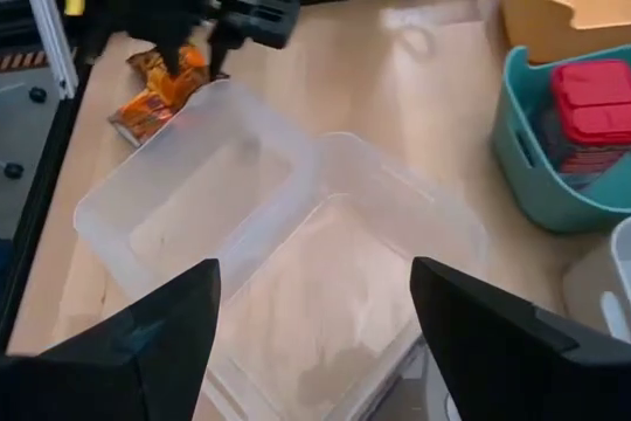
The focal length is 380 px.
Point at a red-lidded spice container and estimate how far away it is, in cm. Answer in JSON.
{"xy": [600, 124], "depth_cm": 24.4}
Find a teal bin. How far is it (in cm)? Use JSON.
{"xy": [568, 211], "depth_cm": 25.5}
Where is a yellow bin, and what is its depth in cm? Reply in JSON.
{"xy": [566, 28], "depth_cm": 31.8}
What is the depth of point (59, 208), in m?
0.407
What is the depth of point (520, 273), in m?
0.297
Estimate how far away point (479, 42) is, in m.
0.387
